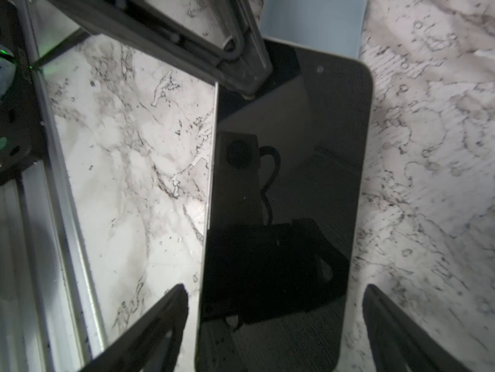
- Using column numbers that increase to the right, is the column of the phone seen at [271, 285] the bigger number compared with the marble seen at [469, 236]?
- No.
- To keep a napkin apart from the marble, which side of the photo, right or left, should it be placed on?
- Left.
